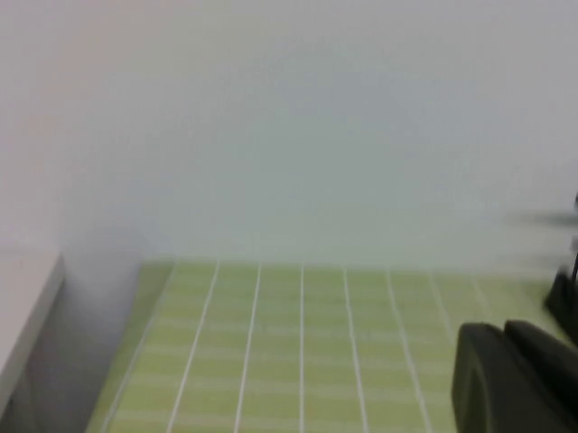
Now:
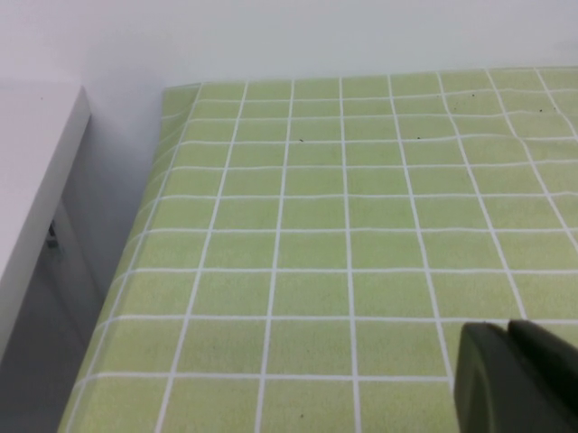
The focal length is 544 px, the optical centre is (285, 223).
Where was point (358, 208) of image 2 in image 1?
[313, 410]
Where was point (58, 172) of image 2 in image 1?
[29, 343]
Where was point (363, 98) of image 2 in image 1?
[322, 289]
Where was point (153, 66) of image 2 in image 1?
[133, 242]
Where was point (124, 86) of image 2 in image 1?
[103, 256]
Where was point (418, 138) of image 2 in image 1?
[369, 337]
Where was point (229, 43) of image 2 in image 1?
[206, 230]
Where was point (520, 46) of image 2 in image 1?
[458, 254]
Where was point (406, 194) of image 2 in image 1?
[356, 398]
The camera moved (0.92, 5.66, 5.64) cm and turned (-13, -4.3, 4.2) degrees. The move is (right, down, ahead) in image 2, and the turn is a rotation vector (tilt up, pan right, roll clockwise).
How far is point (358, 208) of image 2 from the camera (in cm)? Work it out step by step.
Same point in image 1: (313, 410)
Lens distortion: small
Corrected for the turn = (313, 410) rotated by (13, 4.3, -4.2) degrees = (361, 277)
Shift in y = 277 − 208 = 69 px
Pixels from centre = 277 − 223 = 54 px
Depth = (focal length × move down − pixels from centre × move ahead) ÷ shift = (544 × 5.66 − 54 × 5.64) ÷ 69 = (3079.04 − 304.56) ÷ 69 = 2774.48 ÷ 69 = 40.2 cm
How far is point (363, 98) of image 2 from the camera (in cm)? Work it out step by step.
Same point in image 1: (322, 289)
Lens distortion: small
Corrected for the turn = (322, 289) rotated by (13, 4.3, -4.2) degrees = (364, 161)
Shift in y = 161 − 98 = 63 px
Pixels from centre = 161 − 223 = -62 px
Depth = (focal length × move down − pixels from centre × move ahead) ÷ shift = (544 × 5.66 − (-62) × 5.64) ÷ 63 = (3079.04 − (-349.68)) ÷ 63 = 3428.72 ÷ 63 = 54.4 cm
